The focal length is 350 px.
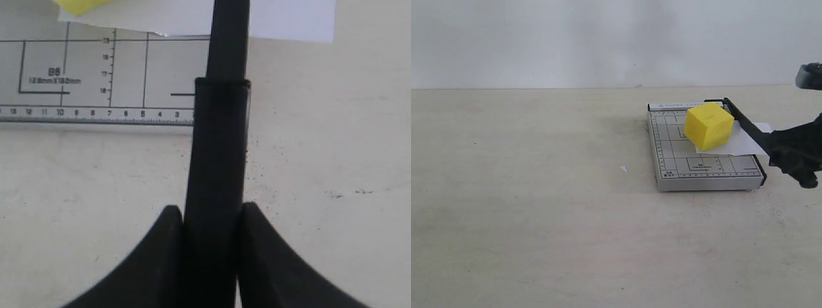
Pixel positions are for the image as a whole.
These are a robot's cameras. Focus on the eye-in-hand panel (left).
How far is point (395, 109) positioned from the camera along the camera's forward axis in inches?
8.37

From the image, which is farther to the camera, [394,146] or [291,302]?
[394,146]

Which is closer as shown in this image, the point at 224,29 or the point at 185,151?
the point at 224,29

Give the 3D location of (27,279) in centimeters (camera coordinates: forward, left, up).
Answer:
(25.2, 12.3, -8.7)

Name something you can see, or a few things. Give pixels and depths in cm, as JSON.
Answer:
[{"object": "handle", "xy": [220, 137], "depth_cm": 10.5}]

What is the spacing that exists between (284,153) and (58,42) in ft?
0.509

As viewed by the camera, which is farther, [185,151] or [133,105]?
[185,151]

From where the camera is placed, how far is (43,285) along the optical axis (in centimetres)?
25.0

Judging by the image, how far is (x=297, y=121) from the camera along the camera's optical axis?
223 millimetres

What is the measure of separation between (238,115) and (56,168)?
18.6 cm

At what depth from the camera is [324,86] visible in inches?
8.68

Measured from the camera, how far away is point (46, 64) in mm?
213

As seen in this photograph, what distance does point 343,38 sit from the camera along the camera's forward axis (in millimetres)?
219

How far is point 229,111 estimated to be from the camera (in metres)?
0.106

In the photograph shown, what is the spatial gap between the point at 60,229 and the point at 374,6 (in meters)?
0.254

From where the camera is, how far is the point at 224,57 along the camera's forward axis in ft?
0.373

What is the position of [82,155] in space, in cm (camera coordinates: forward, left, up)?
(24.8, 8.6, -0.1)

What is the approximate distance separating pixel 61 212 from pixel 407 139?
0.752ft
